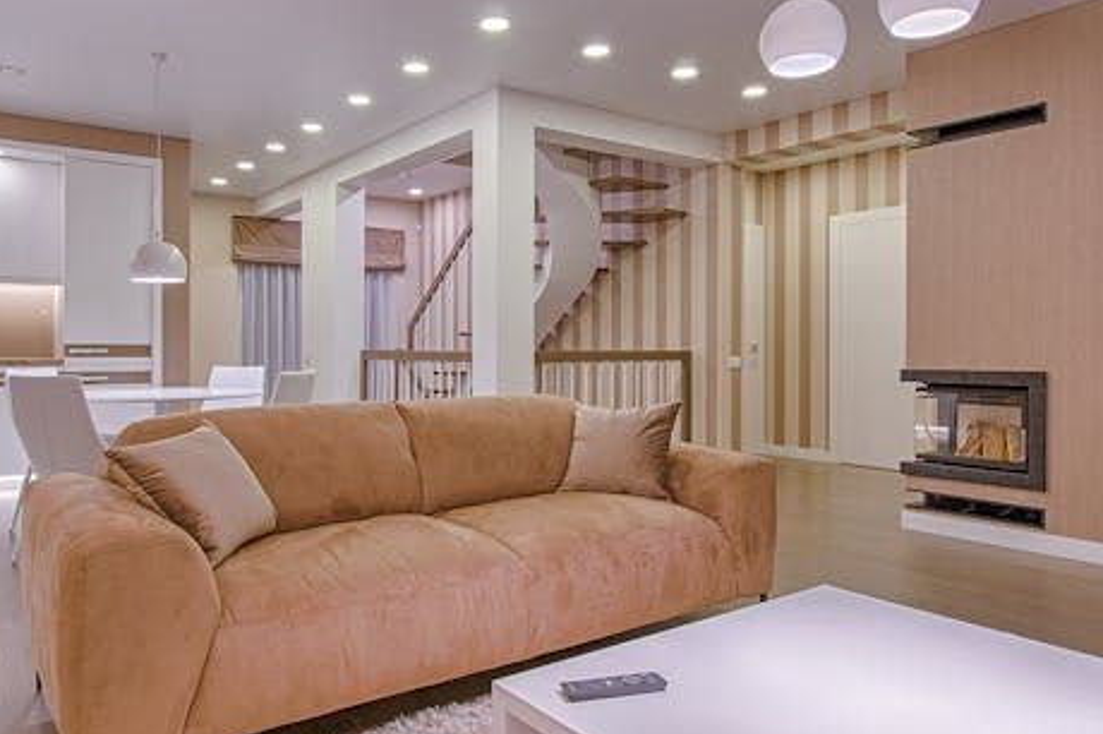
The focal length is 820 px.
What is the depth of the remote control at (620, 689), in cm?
148.9
